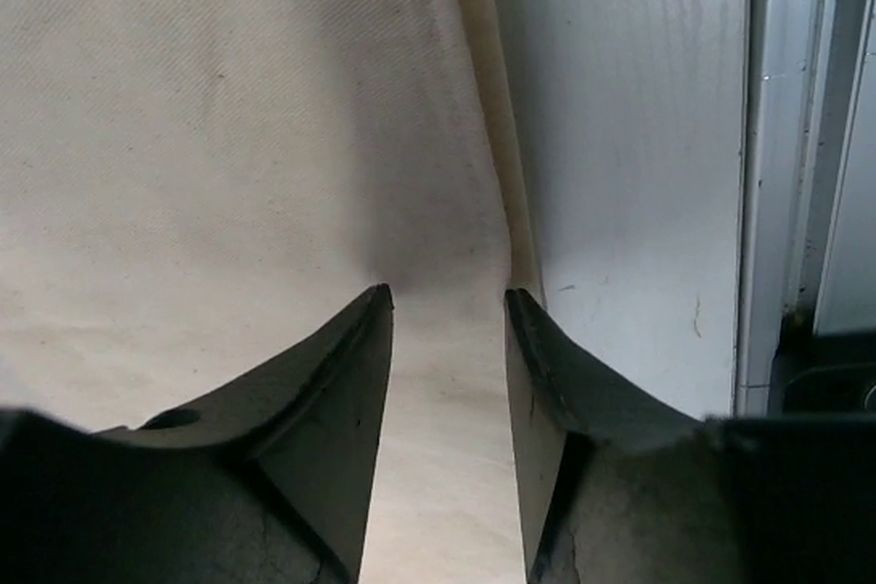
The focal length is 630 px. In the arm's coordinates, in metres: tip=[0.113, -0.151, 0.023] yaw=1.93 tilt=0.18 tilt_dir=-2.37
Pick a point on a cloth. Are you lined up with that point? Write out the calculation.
Cloth: at (222, 123)
Going straight down, the gripper lands at: (452, 281)
Gap right in the image ≈ -0.046 m
Gap up in the image ≈ 0.044 m
Image right, in the arm's axes = (cos(yaw), sin(yaw)) = (cos(1.93), sin(1.93)) = (-0.352, 0.936)
Image up, in the arm's axes = (-sin(yaw), cos(yaw)) = (-0.936, -0.352)
Move = gap right * image right + gap up * image up = -0.046 * (-0.352, 0.936) + 0.044 * (-0.936, -0.352) = (-0.025, -0.059) m
Target = tip + move = (0.113, -0.151) + (-0.025, -0.059) = (0.088, -0.210) m
Distance to move = sqrt((-0.025)^2 + (-0.059)^2) = 0.064 m
Lined up (within 0.02 m)? 0.064 >= 0.02, so no
